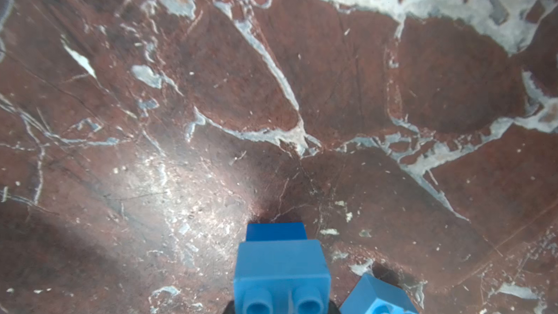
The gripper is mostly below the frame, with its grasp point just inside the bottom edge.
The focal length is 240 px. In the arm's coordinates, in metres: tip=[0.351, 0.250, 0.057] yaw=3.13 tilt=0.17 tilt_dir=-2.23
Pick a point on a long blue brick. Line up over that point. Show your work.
Long blue brick: pixel (281, 299)
Going straight down, the gripper lands at: (281, 312)
Gap right in the picture ≈ 0.000 m
Gap up in the picture ≈ 0.017 m
Picture right, in the arm's axes = (cos(yaw), sin(yaw)) = (cos(3.13), sin(3.13)) = (-1.000, 0.012)
Picture up, in the arm's axes = (-sin(yaw), cos(yaw)) = (-0.012, -1.000)
Move = gap right * picture right + gap up * picture up = 0.000 * (-1.000, 0.012) + 0.017 * (-0.012, -1.000) = (0.000, -0.017) m
New position = tip + move = (0.351, 0.250) + (0.000, -0.017) = (0.351, 0.233) m
Distance to move = sqrt(0.000^2 + (-0.017)^2) = 0.017 m
Lined up already (within 0.02 m)? 0.017 < 0.02, so yes
